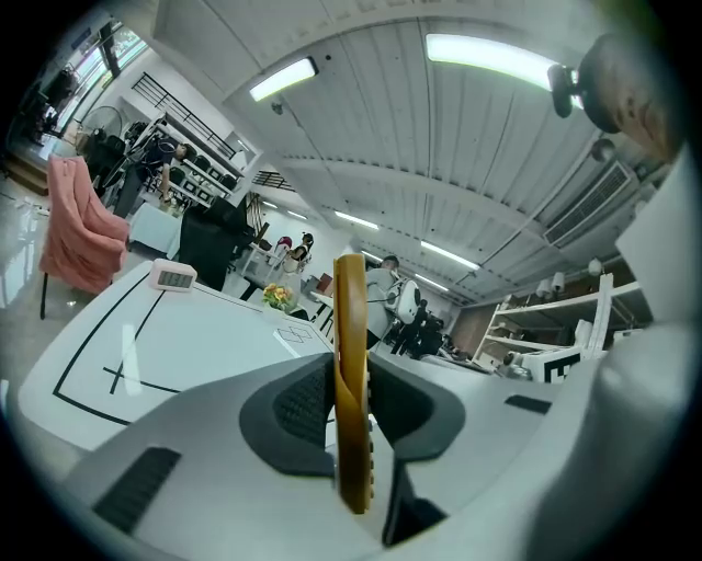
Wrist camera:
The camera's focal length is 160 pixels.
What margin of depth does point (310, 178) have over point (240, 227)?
Approx. 251 cm.

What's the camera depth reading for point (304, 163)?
Approx. 301 cm.

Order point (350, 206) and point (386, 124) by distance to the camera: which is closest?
Point (386, 124).

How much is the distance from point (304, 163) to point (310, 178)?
Approx. 60 cm.

